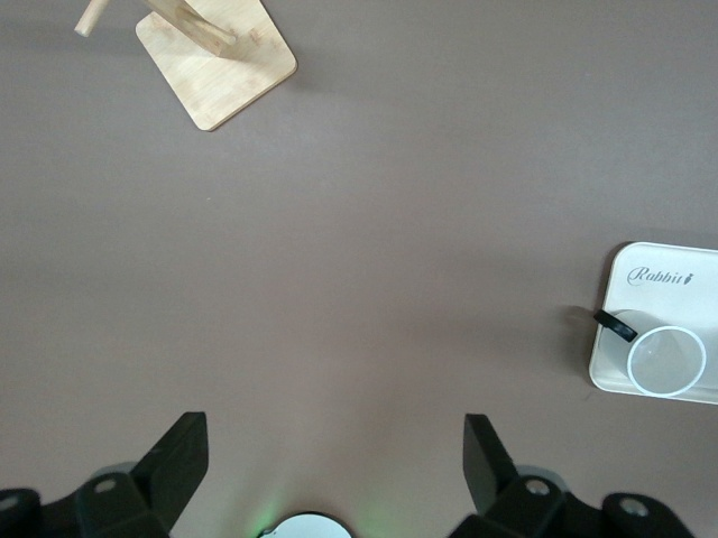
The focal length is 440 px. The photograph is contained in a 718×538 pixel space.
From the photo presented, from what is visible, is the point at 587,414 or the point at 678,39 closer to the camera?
the point at 678,39

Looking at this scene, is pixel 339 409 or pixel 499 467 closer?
pixel 499 467

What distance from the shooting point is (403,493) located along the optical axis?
0.687 metres

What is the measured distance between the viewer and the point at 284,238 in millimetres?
620

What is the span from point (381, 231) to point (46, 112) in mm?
498

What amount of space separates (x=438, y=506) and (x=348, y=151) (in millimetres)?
563

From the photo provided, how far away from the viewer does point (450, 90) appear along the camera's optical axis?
573mm

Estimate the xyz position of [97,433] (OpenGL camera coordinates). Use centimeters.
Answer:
(-42.7, -25.6, -69.2)

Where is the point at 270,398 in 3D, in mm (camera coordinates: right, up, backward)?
(-141, -192, -667)

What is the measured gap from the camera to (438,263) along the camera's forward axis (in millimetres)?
617

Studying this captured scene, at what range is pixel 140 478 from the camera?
0.375 feet

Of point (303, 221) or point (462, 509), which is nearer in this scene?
point (303, 221)

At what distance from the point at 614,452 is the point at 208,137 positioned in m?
0.758

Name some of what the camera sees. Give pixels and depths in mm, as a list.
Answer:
- cup (666,361): 556 mm
- tray (651,286): 607 mm

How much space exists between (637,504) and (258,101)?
0.604 m

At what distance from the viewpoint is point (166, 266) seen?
636mm

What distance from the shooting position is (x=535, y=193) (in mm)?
592

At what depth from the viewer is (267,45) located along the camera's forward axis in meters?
0.565
